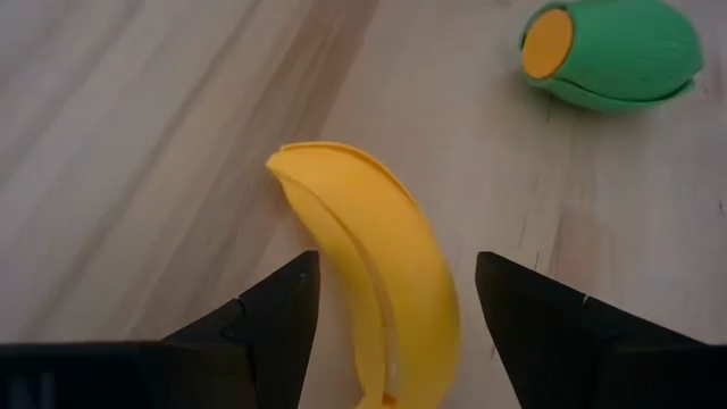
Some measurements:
Prompt: What's the hand-relative offset to the curved yellow plastic banana at 375,283? Answer in m.
Response: 0.007 m left / 0.005 m down / 0.001 m forward.

